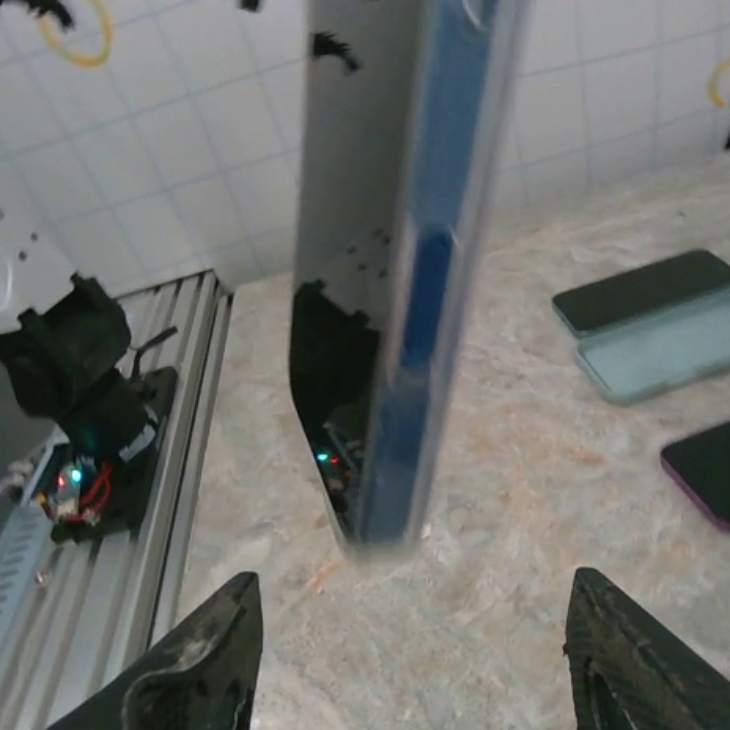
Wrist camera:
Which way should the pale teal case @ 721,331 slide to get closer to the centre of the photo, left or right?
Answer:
left
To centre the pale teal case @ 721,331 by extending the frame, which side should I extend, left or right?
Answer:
right
